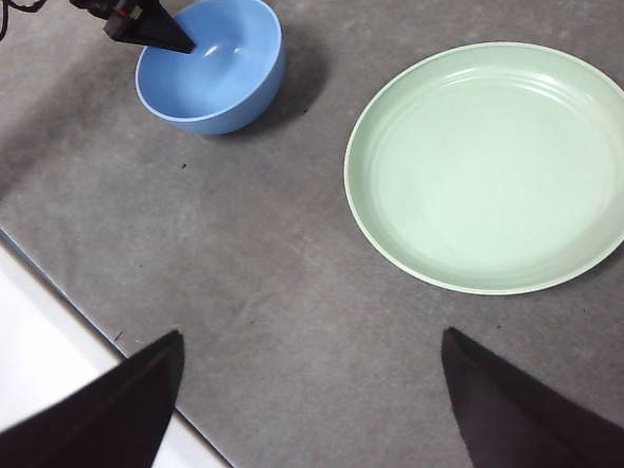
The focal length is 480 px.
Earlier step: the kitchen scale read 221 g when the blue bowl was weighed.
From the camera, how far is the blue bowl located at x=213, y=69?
18 inches
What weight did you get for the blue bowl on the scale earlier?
The scale read 221 g for the blue bowl.
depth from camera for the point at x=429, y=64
15 inches
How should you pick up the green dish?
Grip it by its raised rim and keep it level as you lift.
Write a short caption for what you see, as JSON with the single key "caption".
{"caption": "A blue bowl and a pale green plate on a grey surface"}
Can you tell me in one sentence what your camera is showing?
My camera shows a pale green plate and a blue bowl on a grey surface, with a dark object reaching into the bowl and my two dark gripper fingers at the bottom of the view.
